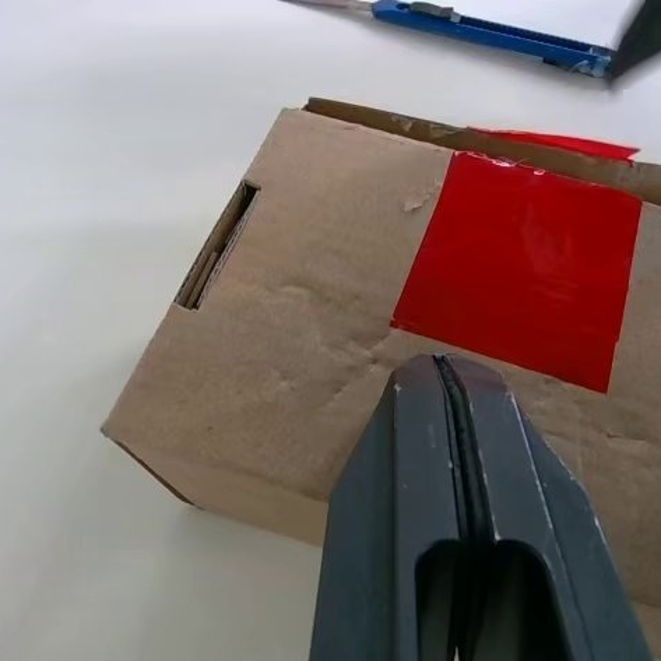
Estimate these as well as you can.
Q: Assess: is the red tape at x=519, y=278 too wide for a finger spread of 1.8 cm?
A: yes
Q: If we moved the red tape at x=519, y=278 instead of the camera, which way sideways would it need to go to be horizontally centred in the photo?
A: left
